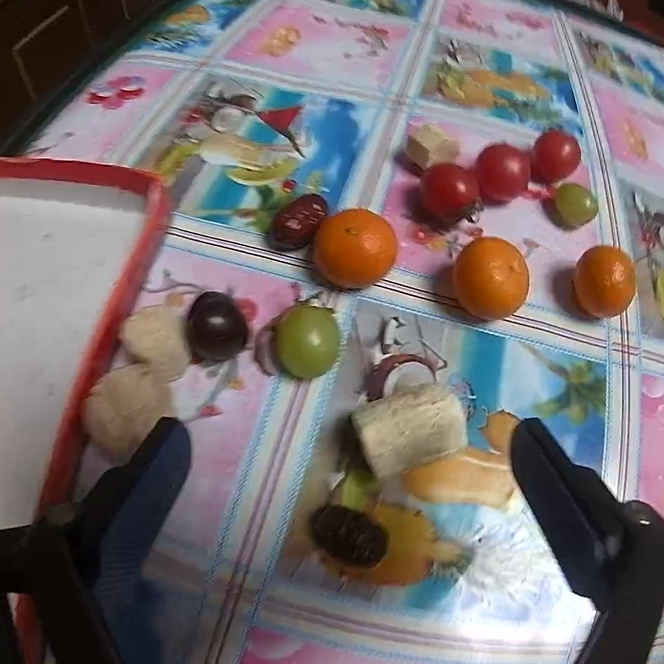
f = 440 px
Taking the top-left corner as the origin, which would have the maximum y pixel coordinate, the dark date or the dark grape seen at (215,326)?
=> the dark date
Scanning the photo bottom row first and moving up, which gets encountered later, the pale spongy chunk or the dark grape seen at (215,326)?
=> the dark grape
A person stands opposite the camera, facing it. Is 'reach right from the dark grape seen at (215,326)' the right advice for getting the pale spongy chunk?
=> no
